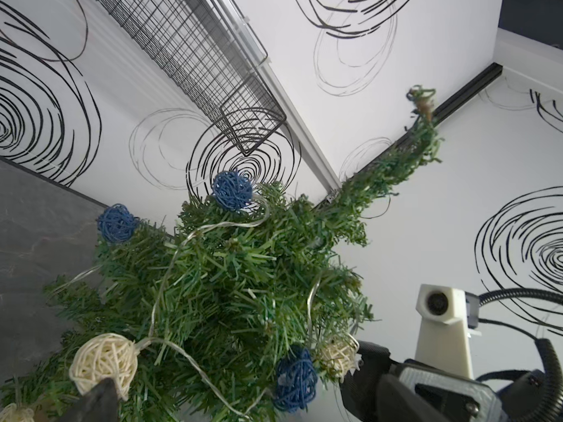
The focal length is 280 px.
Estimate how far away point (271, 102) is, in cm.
59.9
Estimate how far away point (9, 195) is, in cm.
42.5
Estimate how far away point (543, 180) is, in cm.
64.8
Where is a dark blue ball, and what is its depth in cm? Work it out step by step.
Location: (118, 224)
Endpoints: (103, 212), (130, 237)
Size in the image = sqrt((130 - 103)^2 + (237 - 212)^2) = 37 px
True size: about 2.8 cm
Distance from the camera = focal length * true size / size in the image = 280 * 2.8 / 37 = 21.2 cm
